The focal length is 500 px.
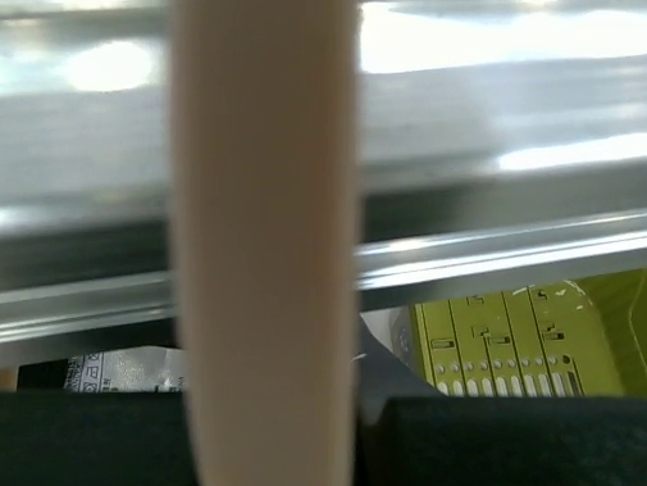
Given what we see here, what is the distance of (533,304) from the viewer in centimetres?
56.2

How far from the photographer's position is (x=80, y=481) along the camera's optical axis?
3.1 cm

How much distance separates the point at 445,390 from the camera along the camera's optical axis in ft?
0.254

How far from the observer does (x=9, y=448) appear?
3.2cm

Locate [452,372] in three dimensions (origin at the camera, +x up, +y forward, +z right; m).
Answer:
(-0.137, 0.527, 0.137)

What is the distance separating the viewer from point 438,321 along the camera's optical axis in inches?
21.46

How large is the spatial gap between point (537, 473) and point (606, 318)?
1.971 feet

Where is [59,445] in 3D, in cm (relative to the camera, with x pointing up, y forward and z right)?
(-1.3, 3.2, -1.7)

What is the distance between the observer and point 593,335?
54.9 cm

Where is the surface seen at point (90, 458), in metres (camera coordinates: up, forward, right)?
(-0.014, 0.032, -0.015)

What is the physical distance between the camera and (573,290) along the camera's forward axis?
56.9 centimetres

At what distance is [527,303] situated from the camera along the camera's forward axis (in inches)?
22.13

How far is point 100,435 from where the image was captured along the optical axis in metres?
0.033

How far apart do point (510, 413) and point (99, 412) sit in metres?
0.028

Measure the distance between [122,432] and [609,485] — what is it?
3.1cm
